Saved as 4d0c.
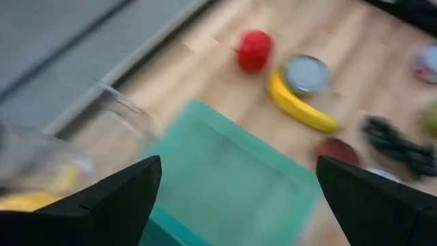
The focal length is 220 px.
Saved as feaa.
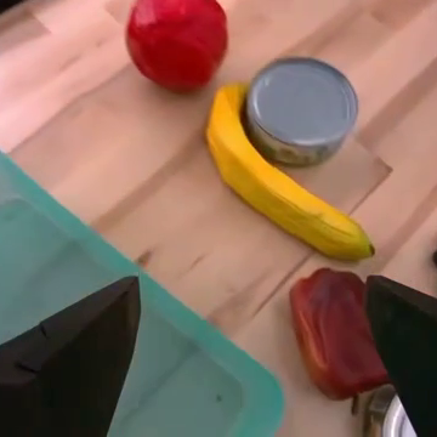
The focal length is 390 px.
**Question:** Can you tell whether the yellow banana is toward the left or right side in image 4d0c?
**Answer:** Right

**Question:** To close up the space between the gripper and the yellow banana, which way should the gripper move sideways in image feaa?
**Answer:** Right

